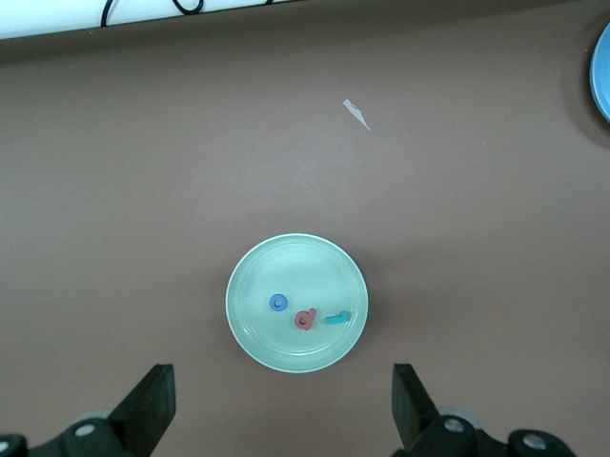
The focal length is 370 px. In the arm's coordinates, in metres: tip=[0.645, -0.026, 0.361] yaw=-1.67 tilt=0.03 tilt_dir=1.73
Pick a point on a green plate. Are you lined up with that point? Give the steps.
Green plate: pixel (301, 267)
Where the gripper would land: (308, 252)
Offset right in the image ≈ -0.011 m
Offset up in the image ≈ -0.021 m
Image right, in the arm's axes = (cos(yaw), sin(yaw)) = (cos(-1.67), sin(-1.67)) = (-0.099, -0.995)
Image up, in the arm's axes = (-sin(yaw), cos(yaw)) = (0.995, -0.099)
Move = offset right × image right + offset up × image up = -0.011 × (-0.099, -0.995) + (-0.021) × (0.995, -0.099) = (-0.020, 0.013) m
New position = tip + move = (0.645, -0.026) + (-0.020, 0.013) = (0.625, -0.013) m
Length of the move = √((-0.020)² + 0.013²) = 0.024 m
Lined up (within 0.02 m)? 0.024 ≥ 0.02, so no
